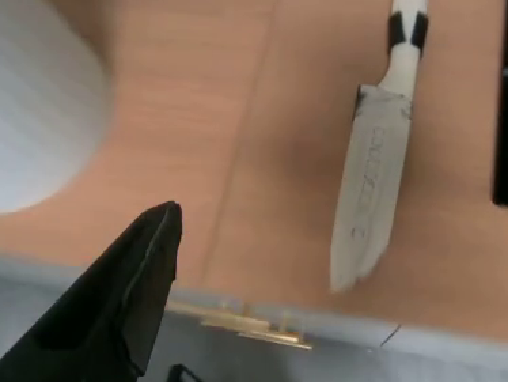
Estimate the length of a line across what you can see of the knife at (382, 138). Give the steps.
Physical size ≈ 4.4 cm
Opposite edges: (353, 133), (406, 142)
Size in the image = sqrt((406 - 353)^2 + (142 - 133)^2) = 54 px
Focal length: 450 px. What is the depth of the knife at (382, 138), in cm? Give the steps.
Depth = focal length * physical size / size in the image = 450 * 4.4 / 54 = 36.7 cm
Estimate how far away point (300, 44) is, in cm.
40.6
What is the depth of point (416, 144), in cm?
36.3
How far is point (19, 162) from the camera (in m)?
0.307
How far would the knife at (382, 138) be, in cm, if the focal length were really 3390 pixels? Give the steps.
Depth = focal length * physical size / size in the image = 3390 * 4.4 / 54 = 276.2 cm
